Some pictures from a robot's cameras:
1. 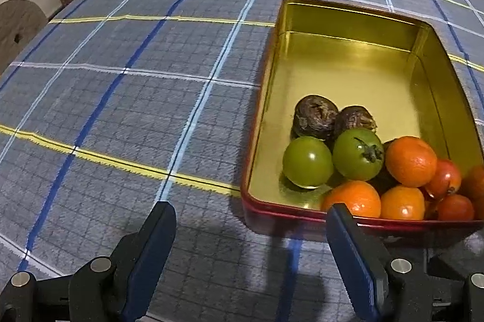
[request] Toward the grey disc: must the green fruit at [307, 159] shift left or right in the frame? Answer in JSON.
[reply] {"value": "left"}
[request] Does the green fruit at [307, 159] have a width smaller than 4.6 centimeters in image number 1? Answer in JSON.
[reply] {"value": true}
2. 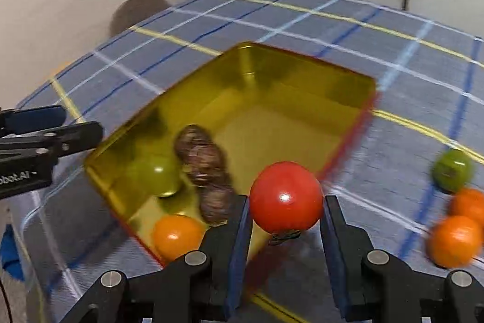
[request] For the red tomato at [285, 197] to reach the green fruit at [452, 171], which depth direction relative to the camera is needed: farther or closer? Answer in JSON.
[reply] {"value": "farther"}
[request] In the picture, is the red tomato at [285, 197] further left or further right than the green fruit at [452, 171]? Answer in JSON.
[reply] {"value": "left"}
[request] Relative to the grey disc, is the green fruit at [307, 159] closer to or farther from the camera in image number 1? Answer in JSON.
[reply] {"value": "closer"}
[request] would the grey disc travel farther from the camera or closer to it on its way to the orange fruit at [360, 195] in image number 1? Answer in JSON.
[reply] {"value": "closer"}
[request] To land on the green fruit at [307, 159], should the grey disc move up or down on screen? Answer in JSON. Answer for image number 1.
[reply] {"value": "down"}
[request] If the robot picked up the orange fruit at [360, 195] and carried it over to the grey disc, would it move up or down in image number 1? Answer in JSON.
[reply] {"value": "up"}
